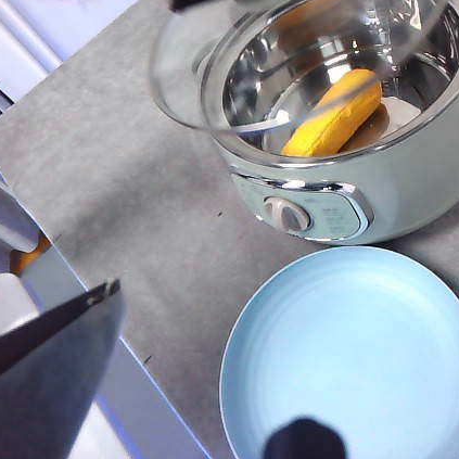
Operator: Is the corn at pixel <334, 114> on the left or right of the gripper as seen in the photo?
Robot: Right.
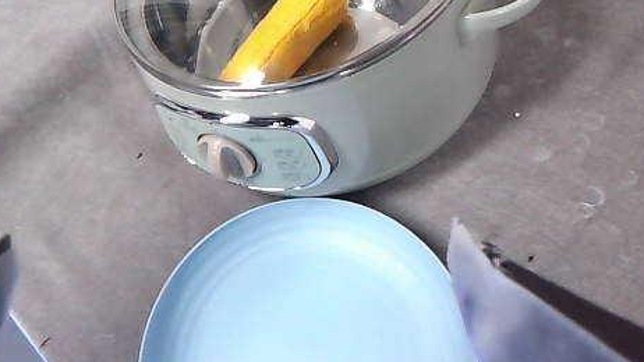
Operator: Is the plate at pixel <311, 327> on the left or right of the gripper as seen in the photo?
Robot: Right.
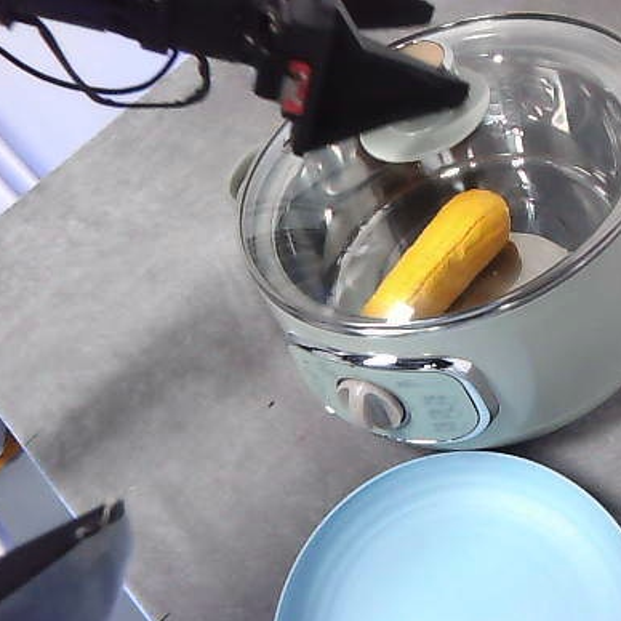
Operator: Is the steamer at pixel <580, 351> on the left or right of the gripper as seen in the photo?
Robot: Right.
